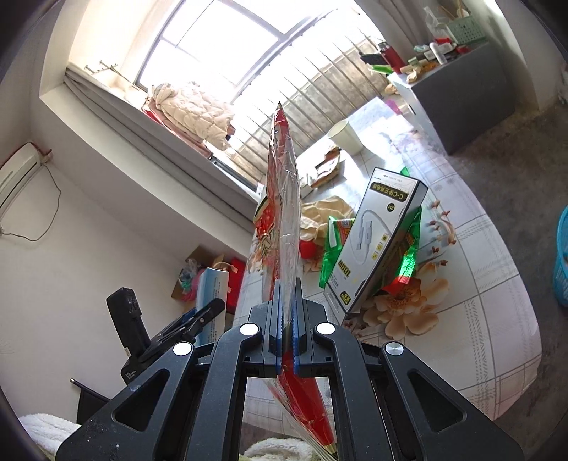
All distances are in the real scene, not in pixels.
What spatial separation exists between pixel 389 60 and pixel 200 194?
55.44 inches

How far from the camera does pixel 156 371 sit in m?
0.05

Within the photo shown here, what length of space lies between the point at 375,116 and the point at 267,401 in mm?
878

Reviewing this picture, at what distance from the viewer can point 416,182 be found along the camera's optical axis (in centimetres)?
20.8

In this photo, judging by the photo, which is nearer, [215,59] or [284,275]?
[284,275]

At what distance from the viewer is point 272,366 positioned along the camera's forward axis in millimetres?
68

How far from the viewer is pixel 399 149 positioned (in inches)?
15.79

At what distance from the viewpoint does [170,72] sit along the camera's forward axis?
1723 mm

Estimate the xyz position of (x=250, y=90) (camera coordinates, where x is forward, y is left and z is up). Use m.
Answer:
(1.836, 0.405, 1.447)

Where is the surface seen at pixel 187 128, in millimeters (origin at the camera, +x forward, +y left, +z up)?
(1593, 894, 910)

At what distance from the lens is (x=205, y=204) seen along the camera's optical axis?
4.578 ft

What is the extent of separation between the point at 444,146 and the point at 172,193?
5.128 ft

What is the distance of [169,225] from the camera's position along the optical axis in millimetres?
1312

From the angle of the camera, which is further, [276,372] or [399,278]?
[399,278]

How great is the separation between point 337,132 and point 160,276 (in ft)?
5.20

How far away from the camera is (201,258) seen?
4.902 feet

